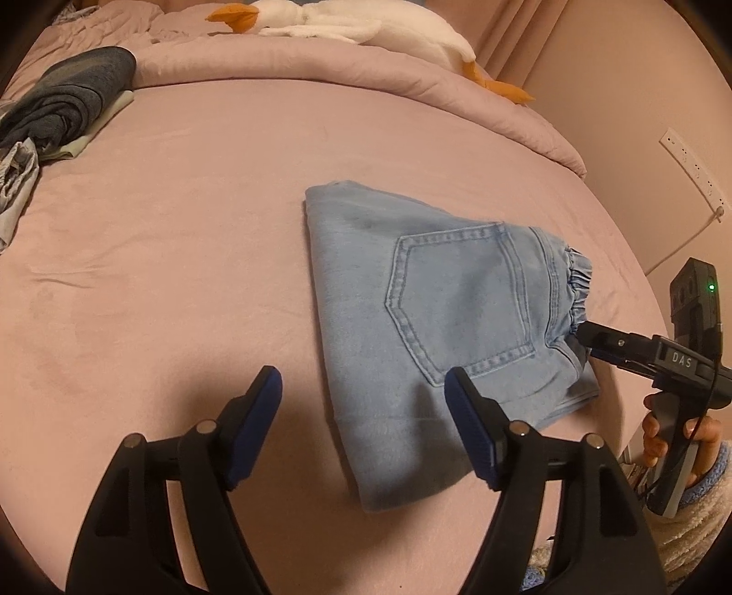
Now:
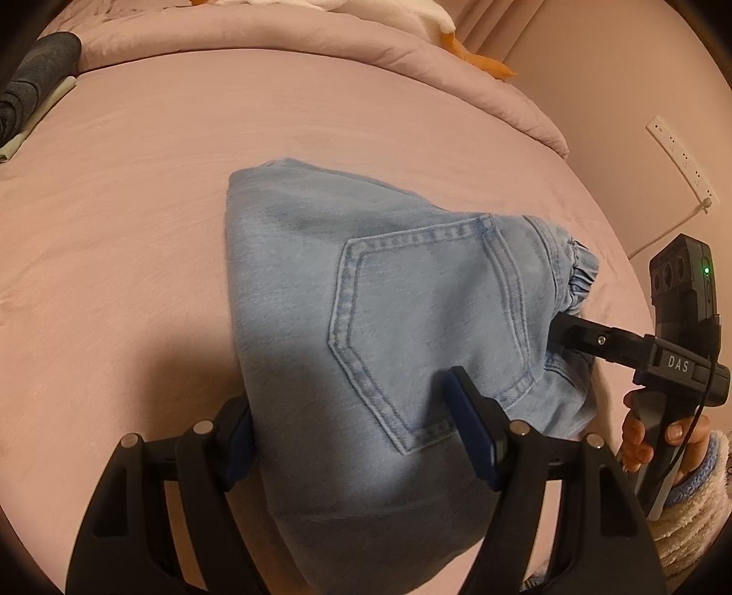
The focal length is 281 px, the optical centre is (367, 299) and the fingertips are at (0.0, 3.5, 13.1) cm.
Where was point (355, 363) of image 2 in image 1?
[402, 319]
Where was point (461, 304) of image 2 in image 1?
[481, 284]
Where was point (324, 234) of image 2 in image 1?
[383, 232]
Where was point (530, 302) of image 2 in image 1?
[530, 289]
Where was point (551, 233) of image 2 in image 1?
[548, 241]
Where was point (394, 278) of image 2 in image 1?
[433, 263]
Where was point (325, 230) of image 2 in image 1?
[384, 229]
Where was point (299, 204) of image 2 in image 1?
[365, 212]
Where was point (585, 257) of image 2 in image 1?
[579, 261]
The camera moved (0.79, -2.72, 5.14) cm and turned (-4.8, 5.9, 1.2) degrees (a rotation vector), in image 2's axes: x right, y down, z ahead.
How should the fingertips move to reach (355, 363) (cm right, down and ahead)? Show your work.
In image 1: (402, 319)
Lens distortion: small
Corrected for the turn = (402, 319) rotated by (4.8, -5.9, -1.2) degrees = (373, 295)
Shift in y = 295 - 363 = -68 px
Pixels from centre = 295 - 299 = -4 px
Depth = (focal length * move down - pixels from centre * move ahead) / shift = (281 * (-2.72) - (-4) * 5.14) / (-68) = (-764.32 - (-20.56)) / (-68) = -743.76 / (-68) = 10.9 cm
Right of the camera = (x - centre x) * depth / focal length = (355 - 367) * 10.9 / 281 = -0.5 cm
Down from the camera = (y - centre y) * depth / focal length = (363 - 299) * 10.9 / 281 = 2.5 cm
From the fingertips = (right, down, depth) - fingertips = (-0.5, 2.5, 10.9) - (0.0, 3.5, 13.1) = (-0.5, -1.0, -2.2) cm
If I closed now, would that point be between the fingertips? maybe
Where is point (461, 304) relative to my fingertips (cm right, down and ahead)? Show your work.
In image 1: (481, 284)
Lens distortion: small
Corrected for the turn = (481, 284) rotated by (4.8, -5.9, -1.2) degrees = (449, 259)
Shift in y = 259 - 304 = -45 px
Pixels from centre = 259 - 299 = -40 px
Depth = (focal length * move down - pixels from centre * move ahead) / shift = (281 * (-2.72) - (-40) * 5.14) / (-45) = (-764.32 - (-205.6)) / (-45) = -558.72 / (-45) = 12.4 cm
Right of the camera ~ 4.4 cm
Down from the camera ~ 0.3 cm
From the fingertips = (right, down, depth) - fingertips = (4.4, 0.3, 12.4) - (0.0, 3.5, 13.1) = (4.4, -3.2, -0.7) cm
If I closed now, would that point be between the fingertips? no
